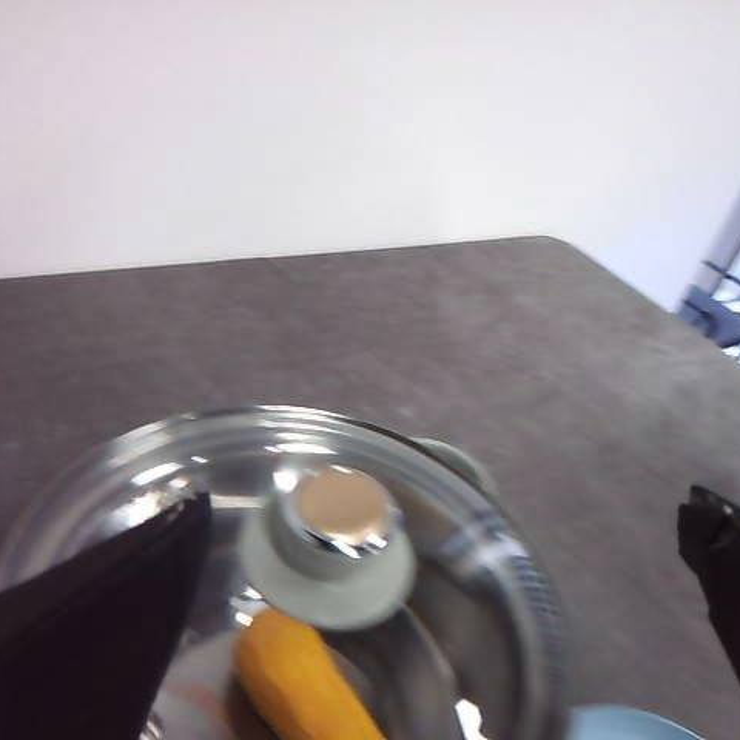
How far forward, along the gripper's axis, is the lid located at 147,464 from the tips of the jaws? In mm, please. 190 mm
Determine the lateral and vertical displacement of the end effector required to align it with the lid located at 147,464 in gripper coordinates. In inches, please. left 5.8 in; down 3.6 in
